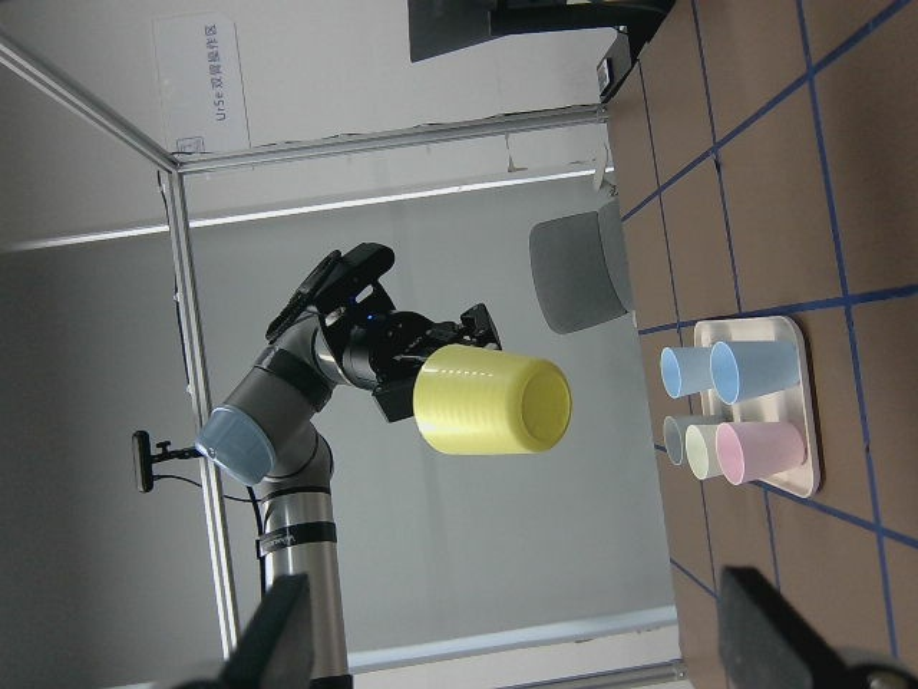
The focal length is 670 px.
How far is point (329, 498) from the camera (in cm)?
74.6
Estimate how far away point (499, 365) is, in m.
0.512
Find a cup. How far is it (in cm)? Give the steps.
Position in the image: (488, 402)
Opposite edges: (413, 399), (571, 399)
Apparent size = 571 − 413 = 158 px
Real size ≈ 12.6 cm
Depth = focal length × real size ÷ apparent size = 670 × 12.6 ÷ 158 = 53.4 cm
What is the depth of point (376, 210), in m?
2.636
